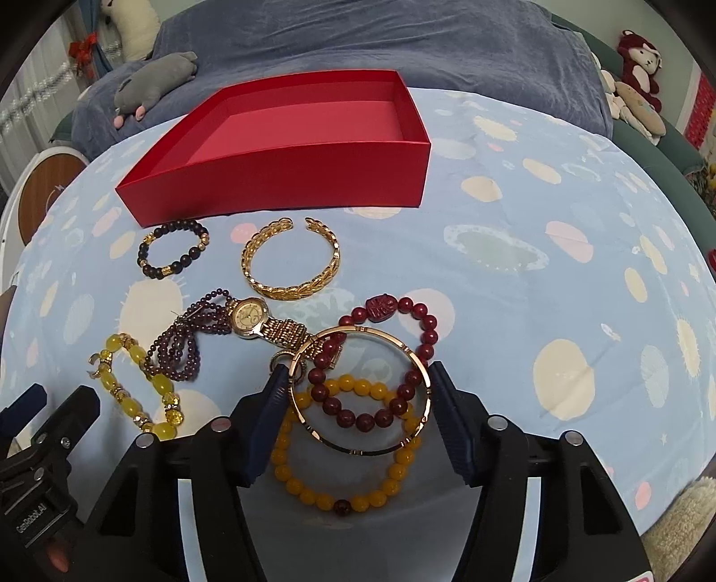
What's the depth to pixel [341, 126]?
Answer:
25.4 cm
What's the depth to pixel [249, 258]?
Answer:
15.9 cm
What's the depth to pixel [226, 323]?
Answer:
13.3 cm
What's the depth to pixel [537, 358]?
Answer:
12.2 cm
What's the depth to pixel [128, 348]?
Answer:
12.7 cm
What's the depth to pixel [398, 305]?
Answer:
13.9 cm
